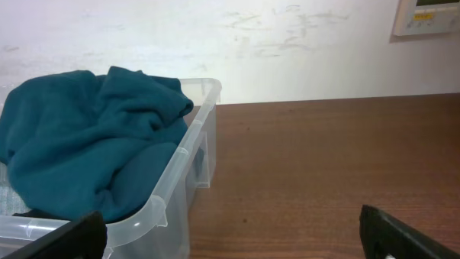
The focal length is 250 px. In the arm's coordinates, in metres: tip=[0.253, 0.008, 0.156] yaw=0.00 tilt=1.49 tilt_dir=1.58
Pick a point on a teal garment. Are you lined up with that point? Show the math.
Teal garment: pixel (81, 134)
Where the gripper would land, going straight down: below the image
Gap right in the image ≈ -0.130 m
Gap up in the image ≈ 0.125 m
Image right, in the arm's axes = (cos(yaw), sin(yaw)) = (cos(0.00), sin(0.00)) = (1.000, 0.000)
Image up, in the arm's axes = (-sin(yaw), cos(yaw)) = (0.000, 1.000)
Move = gap right × image right + gap up × image up = -0.130 × (1.000, 0.000) + 0.125 × (0.000, 1.000) = (-0.130, 0.125) m
New position = tip + move = (0.253, 0.008) + (-0.130, 0.125) = (0.123, 0.133) m
Distance to move = √((-0.130)² + 0.125²) = 0.180 m
Lined up (within 0.02 m)? 0.180 ≥ 0.02, so no
